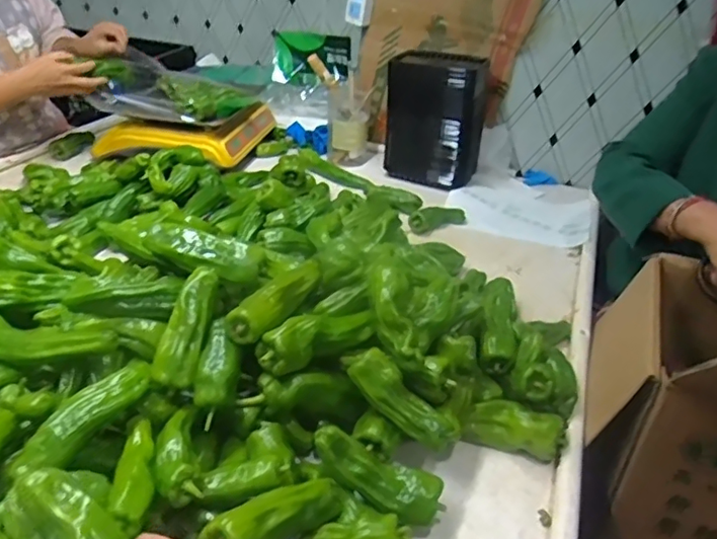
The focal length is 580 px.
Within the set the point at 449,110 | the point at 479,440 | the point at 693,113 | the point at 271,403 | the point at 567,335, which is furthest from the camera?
the point at 449,110

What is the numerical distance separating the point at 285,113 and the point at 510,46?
592 millimetres

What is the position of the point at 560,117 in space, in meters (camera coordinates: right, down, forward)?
(0.451, -0.340, 1.298)

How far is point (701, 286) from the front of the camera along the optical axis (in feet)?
2.52

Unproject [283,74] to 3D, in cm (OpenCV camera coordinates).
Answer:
(-19.2, -49.7, 148.3)

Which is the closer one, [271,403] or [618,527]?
[271,403]

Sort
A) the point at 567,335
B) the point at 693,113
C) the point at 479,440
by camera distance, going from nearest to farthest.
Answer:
the point at 479,440, the point at 567,335, the point at 693,113

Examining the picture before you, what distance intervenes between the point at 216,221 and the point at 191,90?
37.1 centimetres

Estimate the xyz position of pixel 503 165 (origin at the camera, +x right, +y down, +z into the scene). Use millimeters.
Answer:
(334, -238, 1337)

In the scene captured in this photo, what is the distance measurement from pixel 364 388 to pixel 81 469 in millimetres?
265

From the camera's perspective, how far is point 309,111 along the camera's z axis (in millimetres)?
1501

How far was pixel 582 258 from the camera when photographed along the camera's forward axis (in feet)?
3.36

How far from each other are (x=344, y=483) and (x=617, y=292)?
2.413ft

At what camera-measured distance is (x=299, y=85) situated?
151.4 centimetres

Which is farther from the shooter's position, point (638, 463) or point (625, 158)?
point (625, 158)

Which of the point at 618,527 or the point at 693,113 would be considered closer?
the point at 618,527

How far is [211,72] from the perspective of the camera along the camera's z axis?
5.746ft

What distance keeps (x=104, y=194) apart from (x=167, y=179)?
11.7cm

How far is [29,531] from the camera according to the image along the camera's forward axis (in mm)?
274

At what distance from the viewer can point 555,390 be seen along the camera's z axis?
673 mm

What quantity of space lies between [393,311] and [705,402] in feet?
1.05

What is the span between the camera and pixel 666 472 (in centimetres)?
62.7

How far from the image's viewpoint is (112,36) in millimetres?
1226
